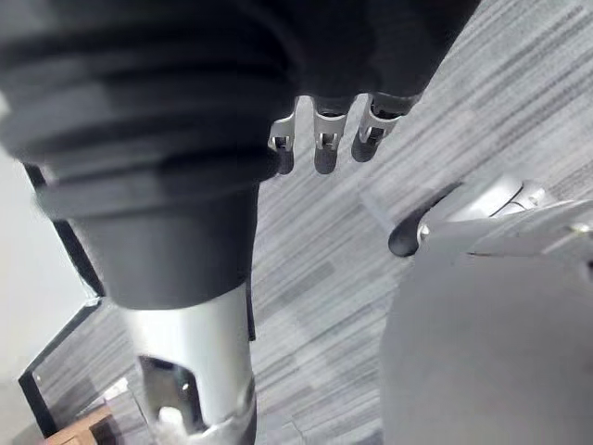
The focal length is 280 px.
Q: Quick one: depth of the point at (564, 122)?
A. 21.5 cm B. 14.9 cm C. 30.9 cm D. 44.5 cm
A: D
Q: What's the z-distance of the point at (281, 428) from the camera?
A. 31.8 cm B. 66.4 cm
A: B
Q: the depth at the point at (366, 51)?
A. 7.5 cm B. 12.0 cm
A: A
